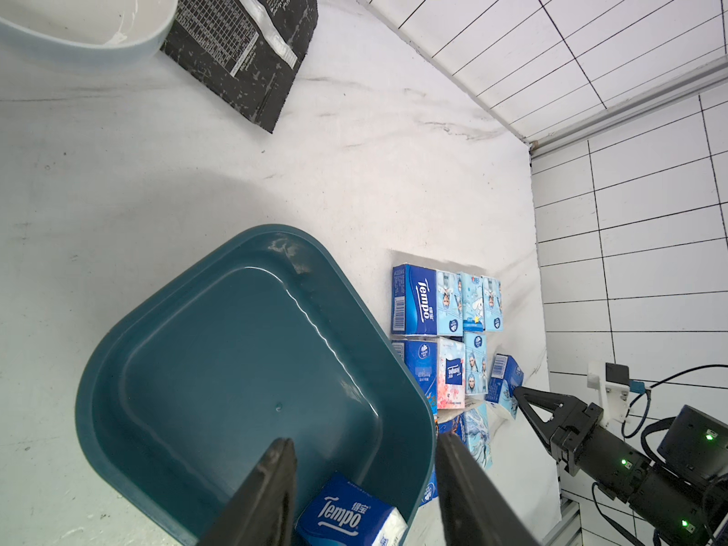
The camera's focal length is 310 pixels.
The range from the camera to the spot at 629,70 is 55 centimetres.
Measured from the camera, the spot at 98,407 is 15 centimetres away.
The spot at 703,304 sits 52 centimetres from the camera.
In this image, the depth of the spot at 394,256 is roughly 37 centimetres.
